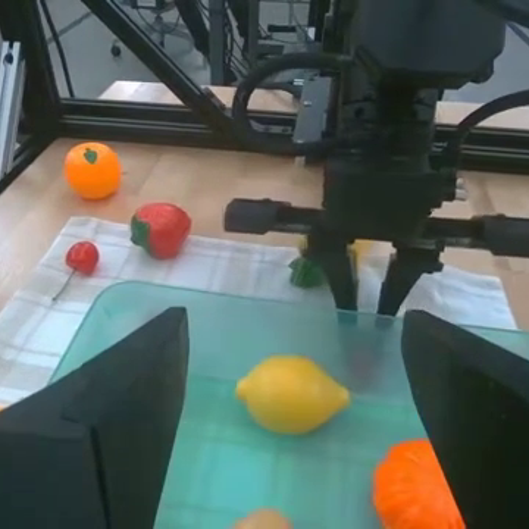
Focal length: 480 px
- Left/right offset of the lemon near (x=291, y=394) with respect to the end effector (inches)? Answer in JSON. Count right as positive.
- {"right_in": 0.6}
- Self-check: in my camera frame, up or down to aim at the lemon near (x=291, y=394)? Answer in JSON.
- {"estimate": "down"}
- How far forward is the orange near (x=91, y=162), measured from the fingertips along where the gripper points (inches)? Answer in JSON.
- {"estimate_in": 13.7}
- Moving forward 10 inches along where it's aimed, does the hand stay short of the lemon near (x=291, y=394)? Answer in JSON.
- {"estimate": false}
